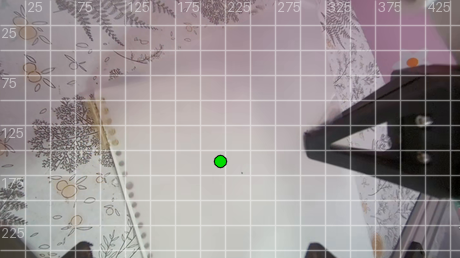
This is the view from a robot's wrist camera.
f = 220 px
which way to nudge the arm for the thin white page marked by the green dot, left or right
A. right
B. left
A
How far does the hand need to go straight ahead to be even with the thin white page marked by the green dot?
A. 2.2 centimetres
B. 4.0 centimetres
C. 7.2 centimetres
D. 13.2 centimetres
D
